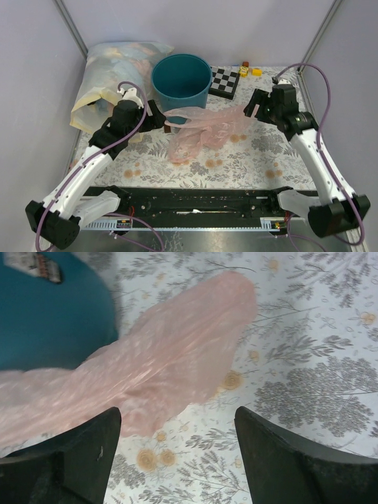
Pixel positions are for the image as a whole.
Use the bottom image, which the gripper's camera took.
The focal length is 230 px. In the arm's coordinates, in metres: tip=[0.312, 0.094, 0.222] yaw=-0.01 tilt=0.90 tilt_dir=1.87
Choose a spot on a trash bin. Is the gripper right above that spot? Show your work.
Trash bin: pixel (19, 321)
Going straight down, the gripper lands at: (230, 389)
Offset right in the picture ≈ -0.186 m
Offset up in the picture ≈ 0.079 m
Picture right, in the arm's axes = (cos(yaw), sin(yaw)) = (cos(-0.01), sin(-0.01)) = (1.000, -0.010)
Picture up, in the arm's axes = (-sin(yaw), cos(yaw)) = (0.010, 1.000)
Move = offset right × picture right + offset up × picture up = -0.186 × (1.000, -0.010) + 0.079 × (0.010, 1.000) = (-0.185, 0.081) m
Target = tip + move = (0.312, 0.094) + (-0.185, 0.081) = (0.127, 0.175) m
Distance to move = √((-0.185)² + 0.081²) = 0.202 m
Lined up (within 0.02 m)? 0.202 ≥ 0.02, so no
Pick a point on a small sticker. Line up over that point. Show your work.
Small sticker: pixel (32, 264)
Going straight down, the gripper lands at: (230, 389)
Offset right in the picture ≈ -0.176 m
Offset up in the picture ≈ 0.138 m
Picture right, in the arm's axes = (cos(yaw), sin(yaw)) = (cos(-0.01), sin(-0.01)) = (1.000, -0.010)
Picture up, in the arm's axes = (-sin(yaw), cos(yaw)) = (0.010, 1.000)
Move = offset right × picture right + offset up × picture up = -0.176 × (1.000, -0.010) + 0.138 × (0.010, 1.000) = (-0.175, 0.140) m
Target = tip + move = (0.312, 0.094) + (-0.175, 0.140) = (0.137, 0.234) m
Distance to move = √((-0.175)² + 0.140²) = 0.224 m
Lined up before moving (within 0.02 m)? 0.224 ≥ 0.02, so no
